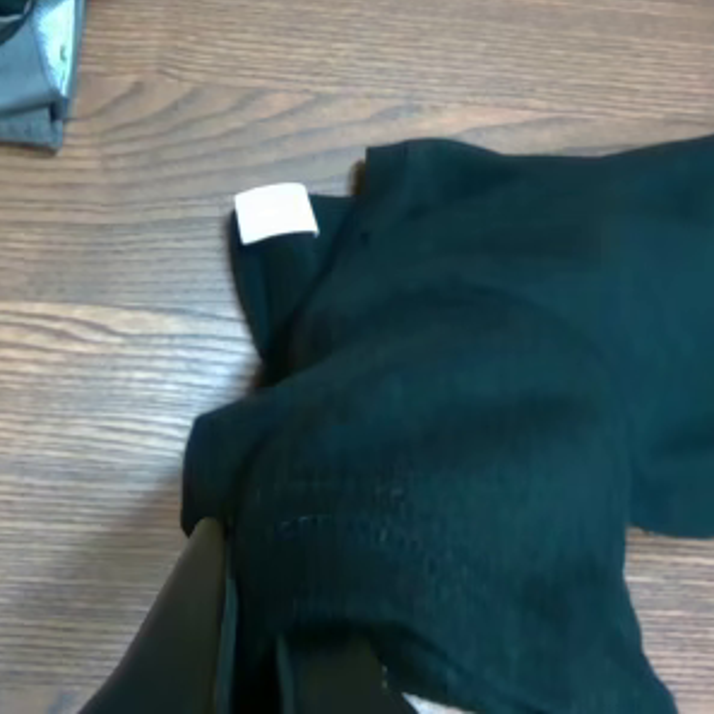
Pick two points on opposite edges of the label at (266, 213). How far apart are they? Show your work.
Actual span ≈ 3.7 cm
Edge pixels: (235, 218), (312, 207)
Span in pixels = √((312 - 235)² + (218 - 207)²) = 78 px
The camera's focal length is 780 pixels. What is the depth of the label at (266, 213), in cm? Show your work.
Depth = focal length × actual span / span in pixels = 780 × 3.7 / 78 = 37.0 cm
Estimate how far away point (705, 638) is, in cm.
34.4
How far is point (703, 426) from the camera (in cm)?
34.6
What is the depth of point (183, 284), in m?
0.372
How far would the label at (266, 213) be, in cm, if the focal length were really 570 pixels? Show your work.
Depth = focal length × actual span / span in pixels = 570 × 3.7 / 78 = 27.0 cm
